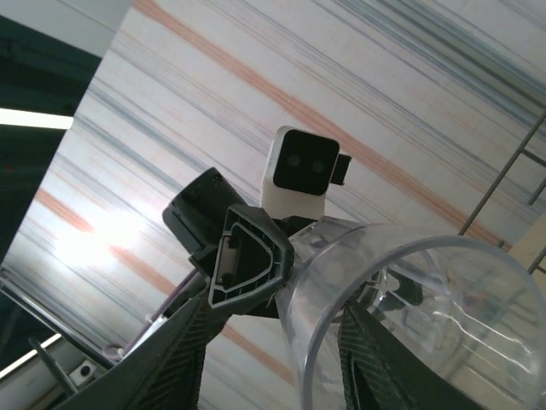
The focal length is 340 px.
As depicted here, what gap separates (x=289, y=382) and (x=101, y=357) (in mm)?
477

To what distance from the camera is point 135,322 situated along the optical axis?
849 mm

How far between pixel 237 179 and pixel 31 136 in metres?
2.43

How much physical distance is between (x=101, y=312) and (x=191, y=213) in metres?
0.73

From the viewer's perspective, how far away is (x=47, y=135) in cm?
253.8

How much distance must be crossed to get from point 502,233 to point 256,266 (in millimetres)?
674

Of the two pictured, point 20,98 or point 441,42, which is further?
point 20,98

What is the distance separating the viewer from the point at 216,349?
2.711 ft

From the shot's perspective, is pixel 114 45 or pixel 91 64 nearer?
pixel 114 45

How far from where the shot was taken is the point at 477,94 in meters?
0.65

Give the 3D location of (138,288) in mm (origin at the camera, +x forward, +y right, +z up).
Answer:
(832, -329, -212)

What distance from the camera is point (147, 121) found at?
0.76 meters

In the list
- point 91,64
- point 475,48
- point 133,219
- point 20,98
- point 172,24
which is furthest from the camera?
point 91,64

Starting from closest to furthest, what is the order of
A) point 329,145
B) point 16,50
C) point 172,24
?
point 329,145 → point 172,24 → point 16,50

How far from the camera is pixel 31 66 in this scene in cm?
264.6

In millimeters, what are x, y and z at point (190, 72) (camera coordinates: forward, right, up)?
(733, -176, 286)

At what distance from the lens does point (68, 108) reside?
10.377ft

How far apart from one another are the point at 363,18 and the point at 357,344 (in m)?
0.73

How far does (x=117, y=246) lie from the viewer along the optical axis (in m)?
0.82

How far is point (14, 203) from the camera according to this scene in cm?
253.3

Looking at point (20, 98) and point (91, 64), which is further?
point (91, 64)

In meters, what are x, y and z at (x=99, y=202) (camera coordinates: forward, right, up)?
(0.813, -0.418, 0.000)

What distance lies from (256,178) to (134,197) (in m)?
0.30
